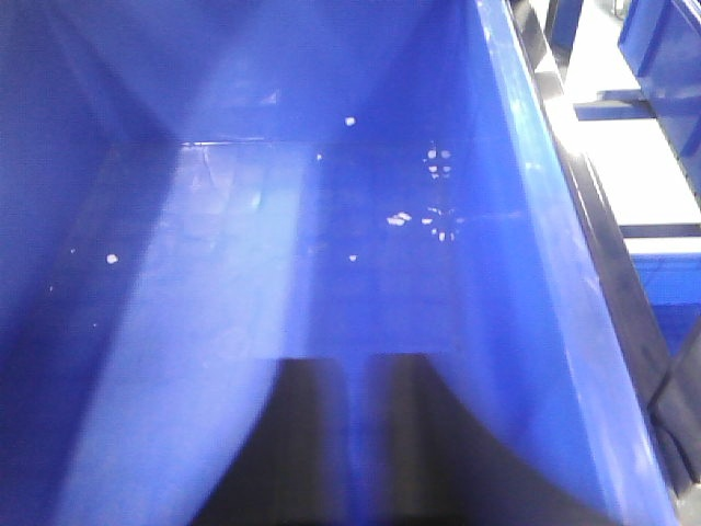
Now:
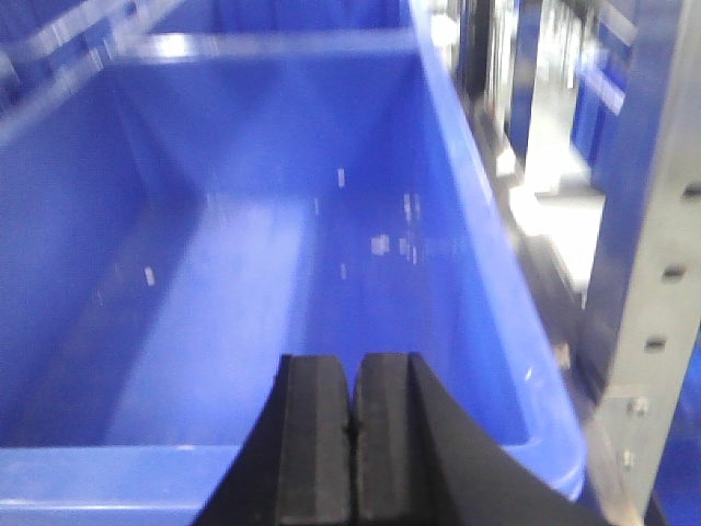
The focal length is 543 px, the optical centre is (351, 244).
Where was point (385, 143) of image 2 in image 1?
[406, 82]
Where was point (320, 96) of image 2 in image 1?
[325, 21]
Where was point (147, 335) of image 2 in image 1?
[110, 344]
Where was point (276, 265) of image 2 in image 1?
[269, 245]
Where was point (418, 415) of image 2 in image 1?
on the gripper
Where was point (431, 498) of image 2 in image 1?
on the gripper
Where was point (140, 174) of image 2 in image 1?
[97, 113]
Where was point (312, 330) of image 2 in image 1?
[313, 343]
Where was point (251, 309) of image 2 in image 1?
[238, 310]
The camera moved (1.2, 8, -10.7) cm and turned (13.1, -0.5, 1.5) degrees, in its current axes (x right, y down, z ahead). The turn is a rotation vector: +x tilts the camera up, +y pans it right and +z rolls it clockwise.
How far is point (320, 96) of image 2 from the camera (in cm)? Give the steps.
In image 1: (325, 21)
Lens distortion: small
With the camera's turn undone = (325, 21) rotated by (-13.1, 0.5, -1.5) degrees = (327, 156)
Disparity in y = 156 - 96 = 60 px
Pixels from centre = 156 - 244 = -88 px
Depth = (focal length × move down - pixels from centre × move ahead) / disparity = (543 × 8 - (-88) × (-10.7)) / 60 = (4344 - 941.6) / 60 = 3402.4 / 60 = 56.7 cm
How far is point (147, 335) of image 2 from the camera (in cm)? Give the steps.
In image 1: (110, 344)
Lens distortion: small
With the camera's turn undone = (110, 344) rotated by (-13.1, 0.5, -1.5) degrees = (103, 487)
Disparity in y = 487 - 335 = 152 px
Pixels from centre = 487 - 244 = 243 px
Depth = (focal length × move down - pixels from centre × move ahead) / disparity = (543 × 8 - 243 × (-10.7)) / 152 = (4344 - (-2600.1)) / 152 = 6944.1 / 152 = 45.7 cm
